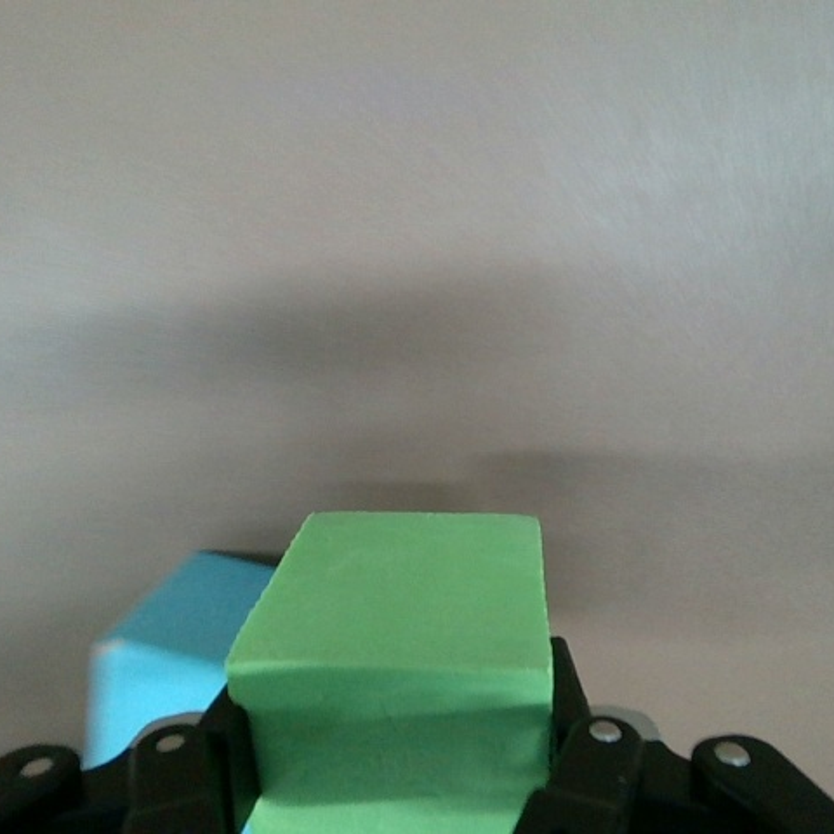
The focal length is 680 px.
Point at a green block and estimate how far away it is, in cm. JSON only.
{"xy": [390, 676], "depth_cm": 11.7}
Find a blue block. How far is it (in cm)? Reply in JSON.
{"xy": [158, 669], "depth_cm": 19.0}
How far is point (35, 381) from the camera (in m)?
0.236
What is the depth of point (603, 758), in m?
0.106
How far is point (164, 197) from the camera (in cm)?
21.6
